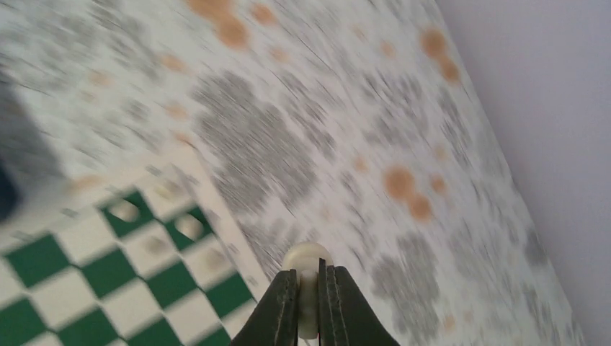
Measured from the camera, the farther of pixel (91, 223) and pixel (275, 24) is pixel (275, 24).
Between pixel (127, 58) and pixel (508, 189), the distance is 0.458 m.
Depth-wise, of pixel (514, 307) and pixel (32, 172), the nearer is pixel (32, 172).
